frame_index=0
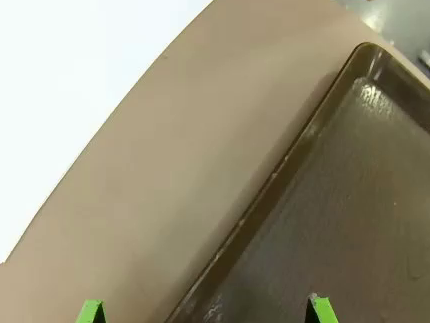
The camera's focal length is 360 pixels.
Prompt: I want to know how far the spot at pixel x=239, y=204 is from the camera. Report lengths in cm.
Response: 26.0 cm.

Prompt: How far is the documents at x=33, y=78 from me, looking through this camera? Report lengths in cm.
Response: 26.0 cm.

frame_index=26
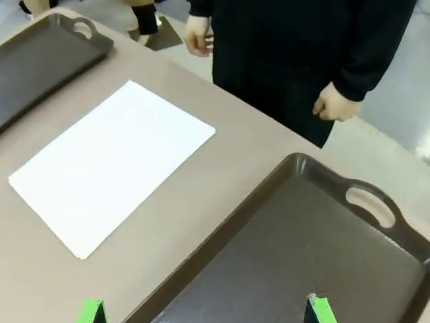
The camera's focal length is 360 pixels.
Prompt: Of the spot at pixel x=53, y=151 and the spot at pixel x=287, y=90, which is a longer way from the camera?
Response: The spot at pixel x=287, y=90.

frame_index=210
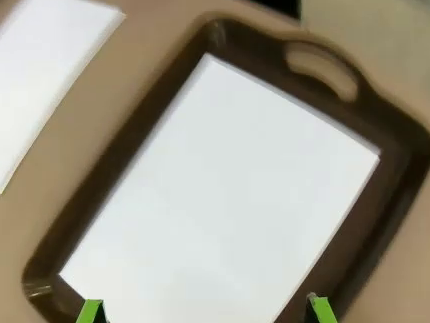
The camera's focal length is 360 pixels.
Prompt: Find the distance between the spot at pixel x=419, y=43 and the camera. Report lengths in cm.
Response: 129.3 cm.

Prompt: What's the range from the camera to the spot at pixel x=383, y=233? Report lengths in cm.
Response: 30.3 cm.

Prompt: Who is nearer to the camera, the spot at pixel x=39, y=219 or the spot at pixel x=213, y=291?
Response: The spot at pixel x=213, y=291.

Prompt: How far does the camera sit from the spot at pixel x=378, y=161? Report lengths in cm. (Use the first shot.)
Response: 28.6 cm.

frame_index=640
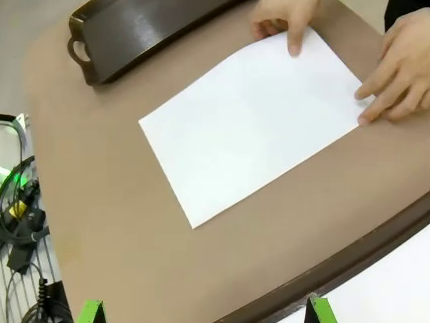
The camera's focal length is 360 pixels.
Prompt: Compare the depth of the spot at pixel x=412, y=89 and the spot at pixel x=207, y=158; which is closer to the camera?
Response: The spot at pixel x=412, y=89.

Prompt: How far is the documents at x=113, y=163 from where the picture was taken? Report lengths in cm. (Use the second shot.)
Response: 56.4 cm.

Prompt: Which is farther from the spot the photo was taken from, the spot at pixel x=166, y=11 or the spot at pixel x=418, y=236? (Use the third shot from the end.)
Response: The spot at pixel x=166, y=11.

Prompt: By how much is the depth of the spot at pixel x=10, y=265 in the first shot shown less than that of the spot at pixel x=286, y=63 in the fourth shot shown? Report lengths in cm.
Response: 29.5 cm.

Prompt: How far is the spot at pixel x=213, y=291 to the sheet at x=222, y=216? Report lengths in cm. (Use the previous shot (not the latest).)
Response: 7.3 cm.

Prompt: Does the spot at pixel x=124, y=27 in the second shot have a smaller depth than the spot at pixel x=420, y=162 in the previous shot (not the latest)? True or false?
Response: False.

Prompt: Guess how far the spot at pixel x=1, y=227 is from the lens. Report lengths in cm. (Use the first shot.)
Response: 22.5 cm.

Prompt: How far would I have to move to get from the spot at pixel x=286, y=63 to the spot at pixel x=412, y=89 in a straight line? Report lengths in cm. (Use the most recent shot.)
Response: 19.4 cm.

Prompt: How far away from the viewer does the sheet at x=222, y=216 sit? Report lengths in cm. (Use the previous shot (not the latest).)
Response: 34.7 cm.

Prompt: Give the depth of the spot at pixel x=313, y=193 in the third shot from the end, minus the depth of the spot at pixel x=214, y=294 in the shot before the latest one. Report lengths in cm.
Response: 19.5 cm.

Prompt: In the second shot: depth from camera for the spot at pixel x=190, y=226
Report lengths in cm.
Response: 49.6 cm.

